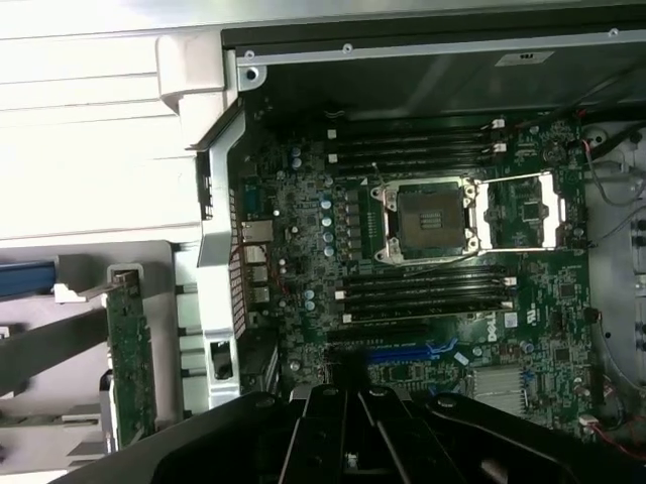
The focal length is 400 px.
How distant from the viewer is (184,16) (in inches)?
14.39

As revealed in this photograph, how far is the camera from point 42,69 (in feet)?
1.20

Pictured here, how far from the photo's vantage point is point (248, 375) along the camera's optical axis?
0.25 m

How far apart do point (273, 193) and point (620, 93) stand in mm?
302

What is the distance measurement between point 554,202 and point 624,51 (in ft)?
0.35

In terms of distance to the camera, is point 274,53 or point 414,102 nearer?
point 274,53

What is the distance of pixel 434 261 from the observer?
0.35 metres

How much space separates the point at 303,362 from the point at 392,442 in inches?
11.15

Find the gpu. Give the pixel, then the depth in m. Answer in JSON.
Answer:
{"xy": [130, 369], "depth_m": 0.308}

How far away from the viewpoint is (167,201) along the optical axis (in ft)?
1.21

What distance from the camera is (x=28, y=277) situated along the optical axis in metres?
0.30

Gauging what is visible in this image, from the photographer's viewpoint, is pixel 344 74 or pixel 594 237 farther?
pixel 594 237

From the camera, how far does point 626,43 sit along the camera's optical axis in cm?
21.0

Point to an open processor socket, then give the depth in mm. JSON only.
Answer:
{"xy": [430, 218], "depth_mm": 352}

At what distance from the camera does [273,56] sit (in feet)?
0.66

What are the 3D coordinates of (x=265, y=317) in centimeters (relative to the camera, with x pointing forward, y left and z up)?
(34.9, 4.9, -6.2)

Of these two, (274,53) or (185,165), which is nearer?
(274,53)

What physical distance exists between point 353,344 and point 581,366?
8.30 inches

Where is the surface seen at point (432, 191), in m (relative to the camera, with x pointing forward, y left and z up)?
(0.352, -0.098, 0.049)
